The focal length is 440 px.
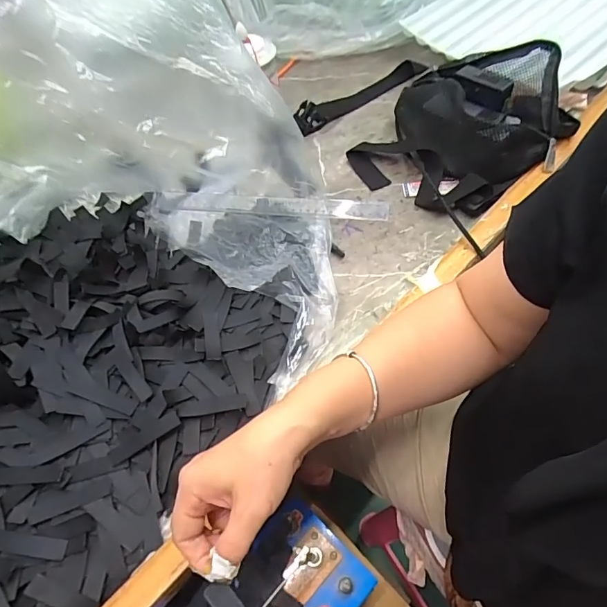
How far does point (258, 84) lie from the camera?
1.784ft

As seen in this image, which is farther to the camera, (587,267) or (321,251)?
(321,251)

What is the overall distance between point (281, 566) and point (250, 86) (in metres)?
0.517

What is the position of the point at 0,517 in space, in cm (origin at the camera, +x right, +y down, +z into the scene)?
(-26.2, 18.5, 38.0)

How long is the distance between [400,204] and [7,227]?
18.71 inches

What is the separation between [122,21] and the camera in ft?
1.518

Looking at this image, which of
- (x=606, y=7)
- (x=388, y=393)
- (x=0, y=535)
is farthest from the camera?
(x=606, y=7)

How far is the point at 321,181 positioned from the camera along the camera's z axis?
60.1cm

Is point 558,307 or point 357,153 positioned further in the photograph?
point 357,153

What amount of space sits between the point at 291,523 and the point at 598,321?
33.5cm

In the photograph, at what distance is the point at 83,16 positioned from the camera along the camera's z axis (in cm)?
43.9

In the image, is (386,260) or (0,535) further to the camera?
(386,260)

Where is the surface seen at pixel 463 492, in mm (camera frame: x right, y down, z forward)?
(144, 170, 381)

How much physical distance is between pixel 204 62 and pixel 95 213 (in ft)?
0.820

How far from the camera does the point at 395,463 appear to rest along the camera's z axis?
0.505 m

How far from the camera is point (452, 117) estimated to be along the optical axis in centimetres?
55.9

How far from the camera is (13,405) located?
0.432 meters

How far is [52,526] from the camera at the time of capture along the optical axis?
0.377m

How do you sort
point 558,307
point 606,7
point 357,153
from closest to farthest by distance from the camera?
point 558,307
point 357,153
point 606,7

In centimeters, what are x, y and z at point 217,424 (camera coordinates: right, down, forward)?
(-8.3, 11.7, 42.0)

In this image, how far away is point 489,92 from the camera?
1.963 feet

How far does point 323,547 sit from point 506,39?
33.50 inches

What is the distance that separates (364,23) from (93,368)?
719mm
